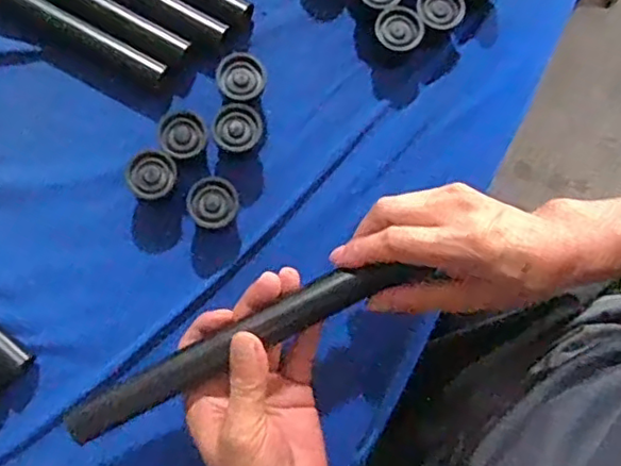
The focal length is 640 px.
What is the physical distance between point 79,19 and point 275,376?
0.30 meters

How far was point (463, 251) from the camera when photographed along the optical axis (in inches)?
14.46

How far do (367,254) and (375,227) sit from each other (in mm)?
20

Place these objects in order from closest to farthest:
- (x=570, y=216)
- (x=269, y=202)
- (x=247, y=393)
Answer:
(x=247, y=393) → (x=570, y=216) → (x=269, y=202)

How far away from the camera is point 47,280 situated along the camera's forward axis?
440mm

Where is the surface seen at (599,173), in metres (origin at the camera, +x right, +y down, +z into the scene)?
(0.532, -0.109, 1.198)

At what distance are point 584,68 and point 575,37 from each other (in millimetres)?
66

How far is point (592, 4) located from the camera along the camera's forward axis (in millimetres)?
1248

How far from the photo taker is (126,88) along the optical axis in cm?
46.9

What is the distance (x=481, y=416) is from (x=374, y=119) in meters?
0.23

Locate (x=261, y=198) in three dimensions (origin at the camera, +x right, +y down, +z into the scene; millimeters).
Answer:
(-37, -25, 467)

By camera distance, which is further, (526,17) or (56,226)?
(526,17)

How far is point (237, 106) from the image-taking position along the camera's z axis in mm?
449

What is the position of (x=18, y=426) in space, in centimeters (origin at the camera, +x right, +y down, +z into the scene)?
(-19.3, 12.8, 41.3)

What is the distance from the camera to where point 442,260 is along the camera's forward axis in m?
0.37

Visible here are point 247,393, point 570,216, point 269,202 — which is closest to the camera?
point 247,393

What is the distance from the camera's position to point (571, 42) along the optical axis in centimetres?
123.8

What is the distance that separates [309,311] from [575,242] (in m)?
0.17

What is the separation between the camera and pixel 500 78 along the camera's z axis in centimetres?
50.1

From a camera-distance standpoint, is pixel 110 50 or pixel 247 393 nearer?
pixel 247 393

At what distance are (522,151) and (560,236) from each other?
836mm

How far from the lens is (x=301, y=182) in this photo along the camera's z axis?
0.47 meters
